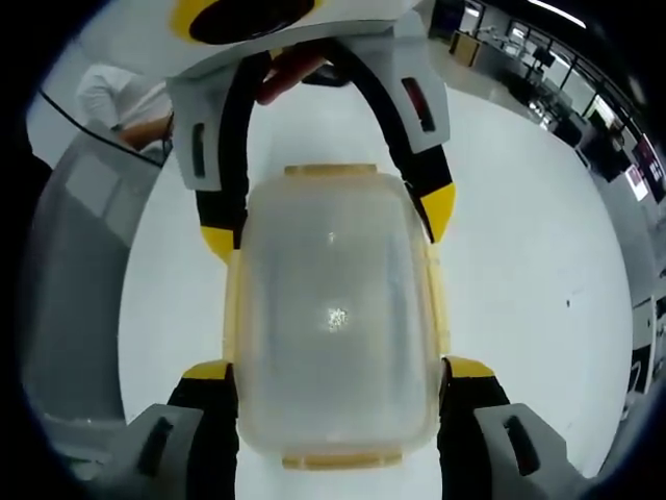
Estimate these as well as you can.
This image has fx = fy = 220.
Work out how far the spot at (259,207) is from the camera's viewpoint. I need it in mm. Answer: ~190 mm.
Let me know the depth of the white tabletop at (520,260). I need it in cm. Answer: ~19.7 cm.
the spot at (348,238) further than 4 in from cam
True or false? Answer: True.
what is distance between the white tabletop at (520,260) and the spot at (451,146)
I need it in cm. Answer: ~18.6 cm.
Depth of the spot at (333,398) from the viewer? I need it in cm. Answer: ~13.7 cm.
